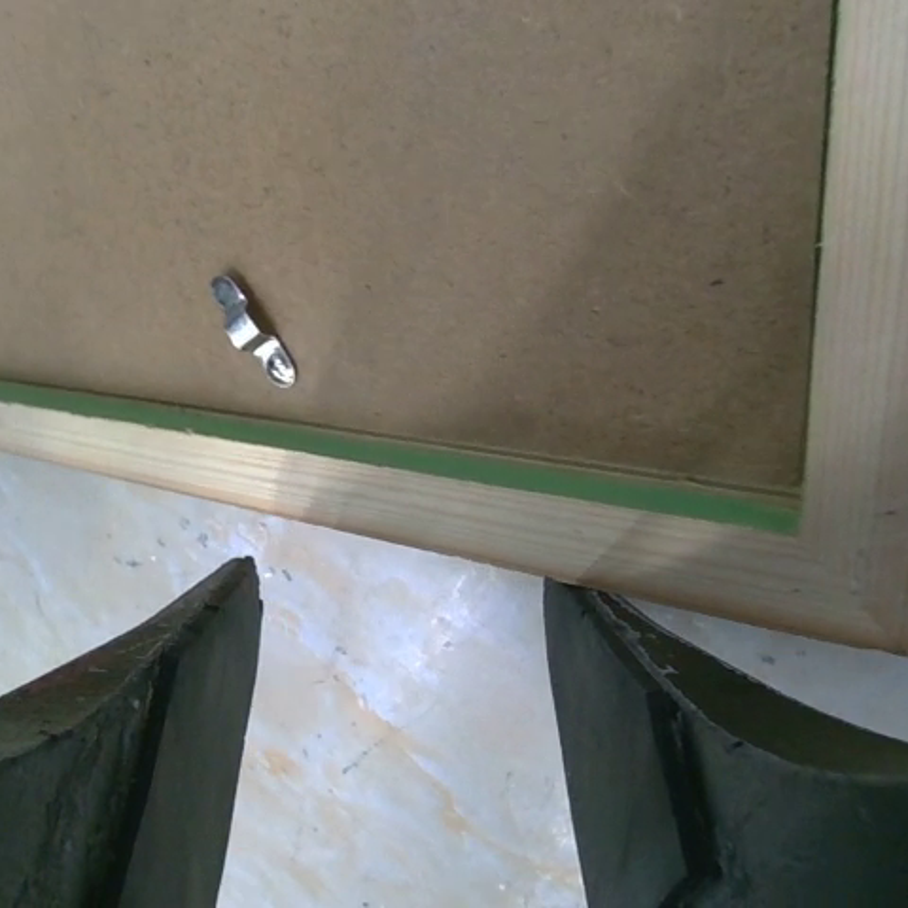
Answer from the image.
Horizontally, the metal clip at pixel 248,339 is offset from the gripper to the left.
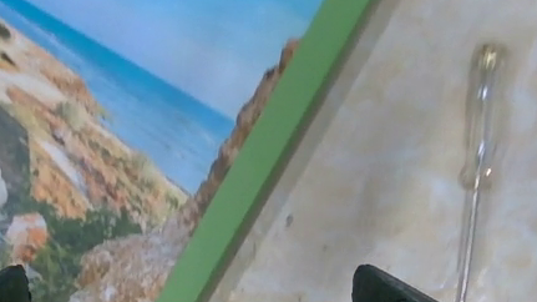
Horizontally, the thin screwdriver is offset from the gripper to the right.
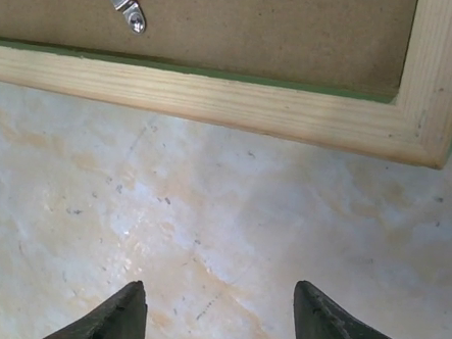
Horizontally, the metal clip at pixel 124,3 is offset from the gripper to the left.
